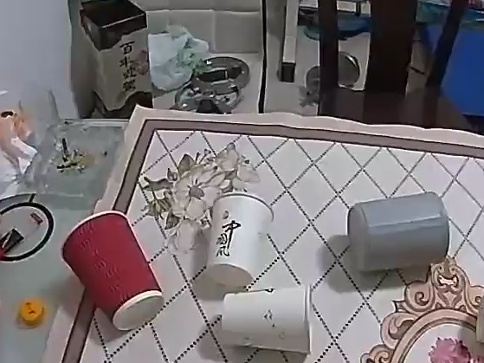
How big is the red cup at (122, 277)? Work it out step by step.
Actual size ≈ 12.7 cm
Endpoints: (83, 221), (151, 319)
Apparent size = √((151 − 83)² + (319 − 221)²) = 119 px
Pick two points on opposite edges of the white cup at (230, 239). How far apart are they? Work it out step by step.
Actual size ≈ 6.0 cm
Endpoints: (210, 235), (263, 246)
Apparent size = √((263 − 210)² + (246 − 235)²) = 54 px
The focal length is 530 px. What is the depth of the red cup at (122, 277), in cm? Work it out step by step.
Distance from the camera = focal length × actual size ÷ apparent size = 530 × 12.7 ÷ 119 = 56.6 cm
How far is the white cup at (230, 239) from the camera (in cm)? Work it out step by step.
Distance from the camera = focal length × actual size ÷ apparent size = 530 × 6.0 ÷ 54 = 58.9 cm
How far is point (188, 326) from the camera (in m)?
0.58
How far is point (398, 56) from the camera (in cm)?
125.1
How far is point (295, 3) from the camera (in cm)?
216.4
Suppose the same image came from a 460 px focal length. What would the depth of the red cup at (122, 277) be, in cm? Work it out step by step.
Distance from the camera = focal length × actual size ÷ apparent size = 460 × 12.7 ÷ 119 = 49.1 cm
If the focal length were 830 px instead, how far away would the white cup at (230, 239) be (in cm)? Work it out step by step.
Distance from the camera = focal length × actual size ÷ apparent size = 830 × 6.0 ÷ 54 = 92.2 cm
